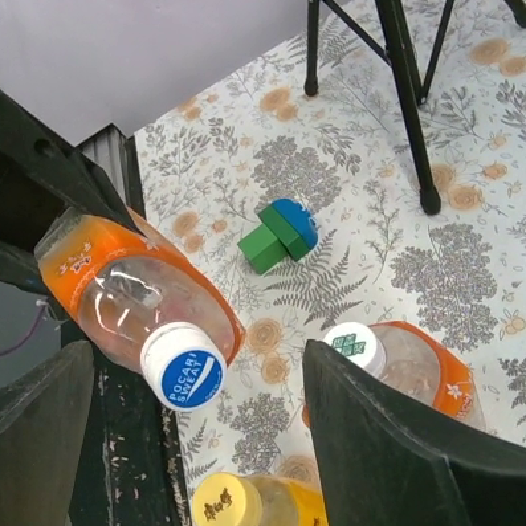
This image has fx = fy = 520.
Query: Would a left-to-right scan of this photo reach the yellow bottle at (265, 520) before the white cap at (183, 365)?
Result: no
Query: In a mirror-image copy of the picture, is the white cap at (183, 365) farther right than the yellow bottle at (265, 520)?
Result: yes
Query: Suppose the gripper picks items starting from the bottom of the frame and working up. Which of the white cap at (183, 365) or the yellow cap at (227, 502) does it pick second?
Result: the white cap
